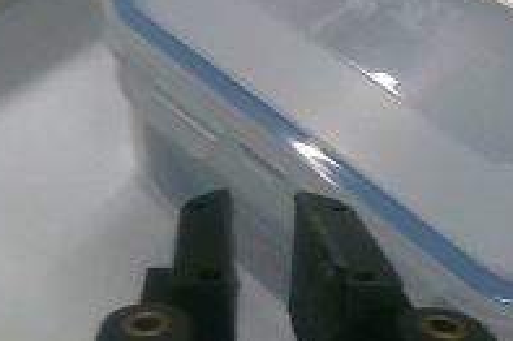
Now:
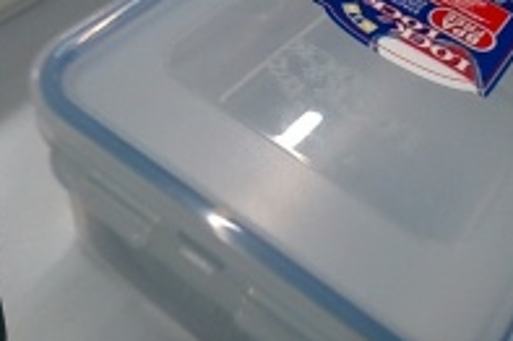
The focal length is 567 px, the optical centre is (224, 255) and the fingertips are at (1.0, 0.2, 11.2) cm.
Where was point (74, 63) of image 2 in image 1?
out of view
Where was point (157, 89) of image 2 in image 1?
[227, 5]
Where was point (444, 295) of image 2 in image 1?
out of view
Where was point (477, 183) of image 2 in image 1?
out of view
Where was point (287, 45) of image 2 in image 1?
out of view
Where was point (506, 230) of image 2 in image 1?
out of view
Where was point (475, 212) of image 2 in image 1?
out of view
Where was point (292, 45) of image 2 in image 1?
out of view
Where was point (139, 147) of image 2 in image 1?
[205, 56]
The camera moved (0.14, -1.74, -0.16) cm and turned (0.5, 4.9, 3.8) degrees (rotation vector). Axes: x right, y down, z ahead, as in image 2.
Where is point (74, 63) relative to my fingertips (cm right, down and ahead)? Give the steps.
In image 1: out of view, so can't triangulate
Estimated depth: about 13.3 cm
Right of the camera = (x - centre x) * depth / focal length = (74 - 224) * 13.3 / 567 = -3.5 cm
Down from the camera = (y - centre y) * depth / focal length = (63 - 255) * 13.3 / 567 = -4.5 cm
From the fingertips = (right, down, depth) - fingertips = (-3.5, -4.5, 13.3) - (1.0, 0.2, 11.2) = (-4.5, -4.7, 2.1) cm
Between the fingers? no
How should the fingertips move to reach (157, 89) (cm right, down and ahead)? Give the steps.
In image 1: (227, 5)
Lens distortion: small
With the camera's turn undone = (227, 5) rotated by (-0.5, -4.9, -3.8) degrees = (162, 12)
Parallax in y = 12 - 89 = -77 px
Pixels from centre = 12 - 255 = -243 px
Depth = (focal length * move down - pixels from centre * move ahead) / parallax = (567 * (-1.74) - (-243) * (-0.16)) / (-77) = (-986.58 - 38.88) / (-77) = -1025.46 / (-77) = 13.3 cm
Right of the camera = (x - centre x) * depth / focal length = (157 - 224) * 13.3 / 567 = -1.6 cm
Down from the camera = (y - centre y) * depth / focal length = (89 - 255) * 13.3 / 567 = -3.9 cm
From the fingertips = (right, down, depth) - fingertips = (-1.6, -3.9, 13.3) - (1.0, 0.2, 11.2) = (-2.6, -4.1, 2.1) cm
Between the fingers? no
